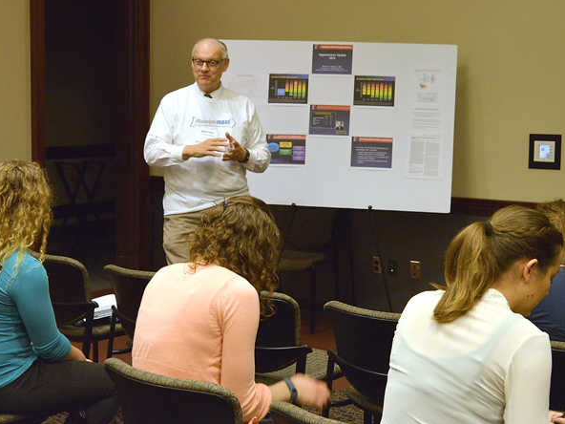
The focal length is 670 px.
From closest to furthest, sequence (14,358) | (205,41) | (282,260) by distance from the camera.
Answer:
1. (14,358)
2. (205,41)
3. (282,260)

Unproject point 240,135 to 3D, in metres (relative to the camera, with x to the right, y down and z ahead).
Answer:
(-0.24, -0.44, 3.87)

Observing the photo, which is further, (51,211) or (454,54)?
(454,54)

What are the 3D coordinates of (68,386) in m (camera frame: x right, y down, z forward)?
(-0.67, 0.54, 2.08)

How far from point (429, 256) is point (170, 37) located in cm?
277

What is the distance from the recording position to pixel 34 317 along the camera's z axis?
6.51ft

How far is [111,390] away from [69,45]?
22.6 ft

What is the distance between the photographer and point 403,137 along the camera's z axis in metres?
4.43

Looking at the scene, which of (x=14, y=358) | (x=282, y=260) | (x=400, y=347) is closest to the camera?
(x=400, y=347)

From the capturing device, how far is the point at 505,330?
50.8 inches

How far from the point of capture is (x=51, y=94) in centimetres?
797

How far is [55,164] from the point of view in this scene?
7778 mm

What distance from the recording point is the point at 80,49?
8335 mm

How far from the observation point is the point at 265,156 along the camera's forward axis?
12.8 feet

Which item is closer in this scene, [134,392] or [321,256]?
[134,392]

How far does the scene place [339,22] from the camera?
196 inches

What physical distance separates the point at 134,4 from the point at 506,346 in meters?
4.92

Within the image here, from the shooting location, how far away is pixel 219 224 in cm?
188

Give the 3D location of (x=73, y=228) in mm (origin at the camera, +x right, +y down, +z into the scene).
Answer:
(-2524, 202, 8121)

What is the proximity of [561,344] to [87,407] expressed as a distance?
146 centimetres

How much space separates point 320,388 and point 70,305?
1288 mm

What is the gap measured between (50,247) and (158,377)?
19.7ft
